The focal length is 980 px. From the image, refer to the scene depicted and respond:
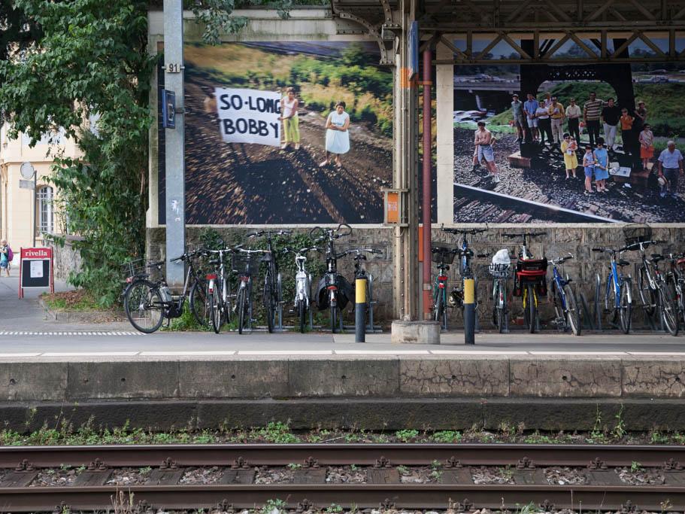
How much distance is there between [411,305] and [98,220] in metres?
7.16

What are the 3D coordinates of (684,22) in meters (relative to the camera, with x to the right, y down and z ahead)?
(5.02, -3.43, 14.33)

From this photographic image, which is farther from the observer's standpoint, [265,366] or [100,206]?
[100,206]

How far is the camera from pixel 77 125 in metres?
16.9

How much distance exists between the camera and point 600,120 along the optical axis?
53.0ft

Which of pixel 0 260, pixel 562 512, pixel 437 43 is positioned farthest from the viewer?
pixel 0 260

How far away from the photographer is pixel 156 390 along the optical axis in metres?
10.1

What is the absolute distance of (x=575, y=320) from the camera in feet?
47.8

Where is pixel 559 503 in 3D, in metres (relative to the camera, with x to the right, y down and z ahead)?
(1.74, 1.96, 7.81)

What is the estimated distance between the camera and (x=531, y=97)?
52.9 ft

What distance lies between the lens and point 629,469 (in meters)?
8.71

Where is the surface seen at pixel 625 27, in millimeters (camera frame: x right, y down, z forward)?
(4186, -3386, 14433)

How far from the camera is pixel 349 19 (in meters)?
16.0

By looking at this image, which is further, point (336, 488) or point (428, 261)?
point (428, 261)

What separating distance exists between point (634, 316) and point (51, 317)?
10028mm

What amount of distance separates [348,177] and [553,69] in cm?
380

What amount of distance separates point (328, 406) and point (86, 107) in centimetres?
967

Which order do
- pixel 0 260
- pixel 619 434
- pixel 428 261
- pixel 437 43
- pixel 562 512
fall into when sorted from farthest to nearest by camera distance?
pixel 0 260
pixel 437 43
pixel 428 261
pixel 619 434
pixel 562 512

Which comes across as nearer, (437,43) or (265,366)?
(265,366)

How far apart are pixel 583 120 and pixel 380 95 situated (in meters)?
3.37

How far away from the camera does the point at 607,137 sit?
53.0 ft

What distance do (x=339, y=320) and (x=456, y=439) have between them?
19.2ft

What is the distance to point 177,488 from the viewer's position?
25.6 feet
